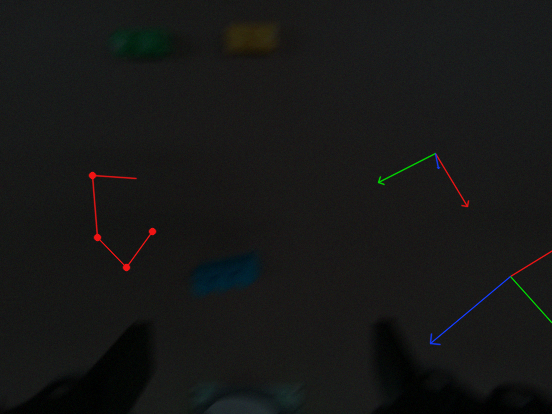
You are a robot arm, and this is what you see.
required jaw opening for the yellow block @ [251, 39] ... 1.3 inches
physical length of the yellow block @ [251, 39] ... 2.5 inches
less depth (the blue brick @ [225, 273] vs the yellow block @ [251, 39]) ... the yellow block
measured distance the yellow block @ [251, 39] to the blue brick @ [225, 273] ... 13.3 inches
